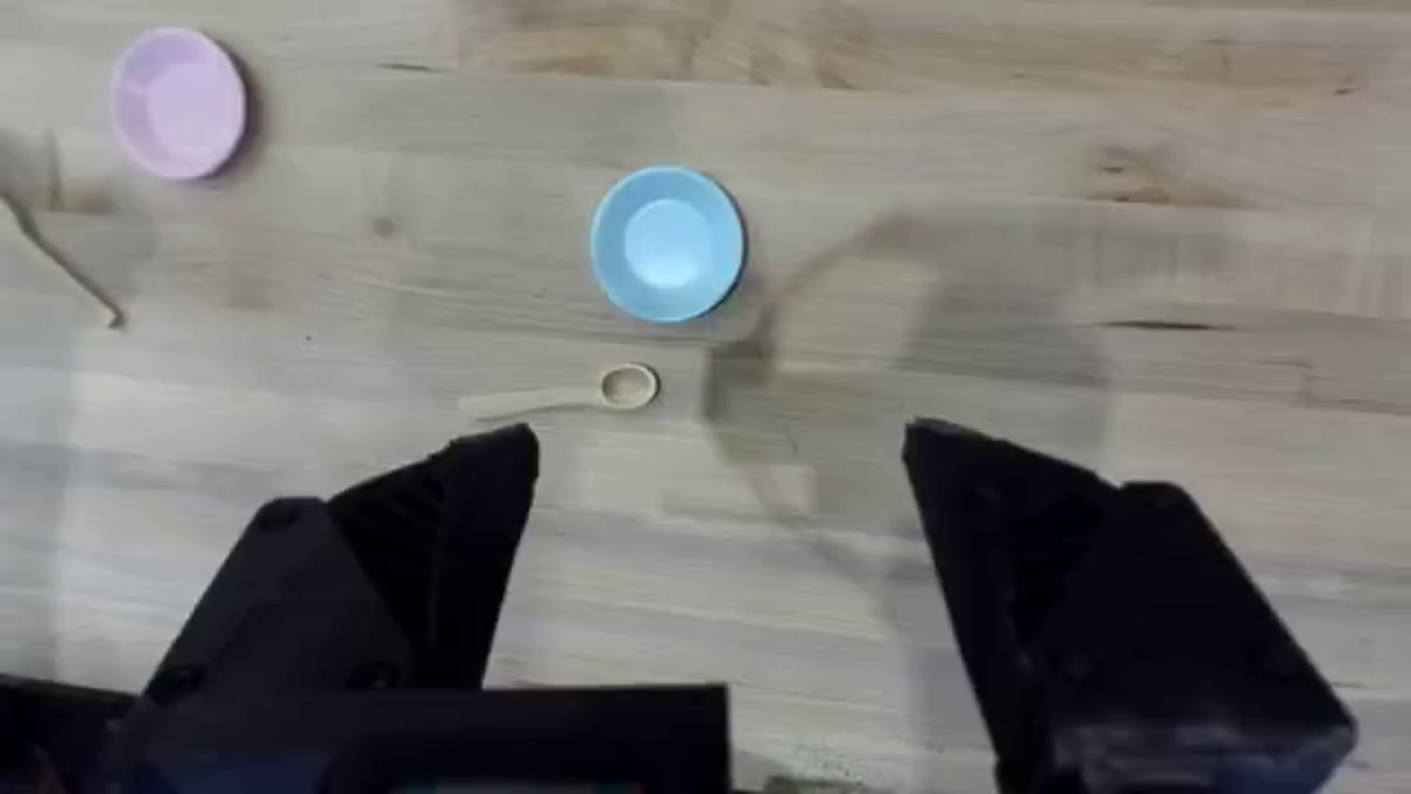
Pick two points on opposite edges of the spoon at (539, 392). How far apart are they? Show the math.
Physical size ≈ 11.0 cm
Opposite edges: (463, 397), (659, 385)
Size in pixels = sqrt((659 - 463)^2 + (397 - 385)^2) = 196 px
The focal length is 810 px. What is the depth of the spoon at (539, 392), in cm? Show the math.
Depth = focal length * physical size / size in pixels = 810 * 11.0 / 196 = 45.5 cm
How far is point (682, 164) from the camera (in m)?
0.41
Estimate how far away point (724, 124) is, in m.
0.41
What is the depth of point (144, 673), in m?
0.49
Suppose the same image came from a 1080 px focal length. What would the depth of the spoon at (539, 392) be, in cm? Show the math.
Depth = focal length * physical size / size in pixels = 1080 * 11.0 / 196 = 60.6 cm
